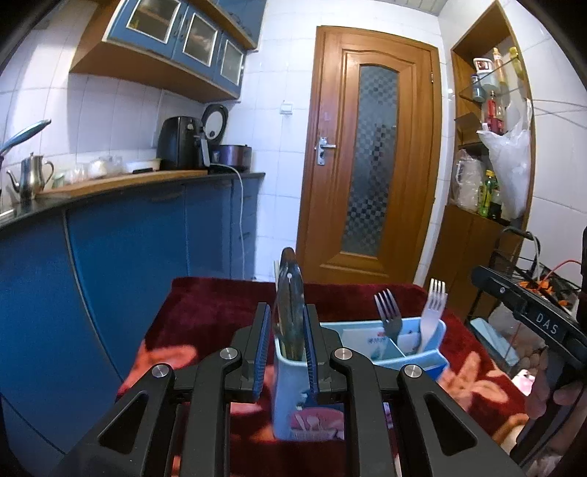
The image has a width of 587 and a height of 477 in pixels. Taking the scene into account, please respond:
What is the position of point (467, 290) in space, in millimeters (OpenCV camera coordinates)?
(809, 177, 776)

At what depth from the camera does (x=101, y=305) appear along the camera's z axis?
0.43 m

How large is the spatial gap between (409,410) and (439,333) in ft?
0.71

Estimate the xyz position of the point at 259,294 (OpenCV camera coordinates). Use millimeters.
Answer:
(-56, 83, 429)

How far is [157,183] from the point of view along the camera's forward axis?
0.58 metres

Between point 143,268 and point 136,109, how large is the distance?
0.88 m

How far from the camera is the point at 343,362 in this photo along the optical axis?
72mm

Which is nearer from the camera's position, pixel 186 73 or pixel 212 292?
pixel 212 292

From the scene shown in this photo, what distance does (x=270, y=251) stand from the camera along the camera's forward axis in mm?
1603

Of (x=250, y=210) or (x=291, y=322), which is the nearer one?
(x=291, y=322)

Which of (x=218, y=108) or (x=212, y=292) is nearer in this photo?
(x=212, y=292)

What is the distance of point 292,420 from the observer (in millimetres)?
158

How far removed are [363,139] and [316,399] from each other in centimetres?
142.3

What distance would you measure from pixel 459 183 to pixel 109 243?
152.6 centimetres

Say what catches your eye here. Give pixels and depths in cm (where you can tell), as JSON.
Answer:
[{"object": "knife", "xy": [289, 294], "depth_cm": 12.1}, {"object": "air fryer", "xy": [181, 142], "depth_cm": 87.8}, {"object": "metal fork", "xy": [386, 315], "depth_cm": 21.5}, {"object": "wooden door", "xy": [374, 165], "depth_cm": 124.6}, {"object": "light blue utensil holder", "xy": [367, 352]}, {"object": "kettle", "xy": [31, 175]}]

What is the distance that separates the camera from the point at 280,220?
1.51 meters

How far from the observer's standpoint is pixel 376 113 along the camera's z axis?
112.5 centimetres

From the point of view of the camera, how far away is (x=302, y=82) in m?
1.16
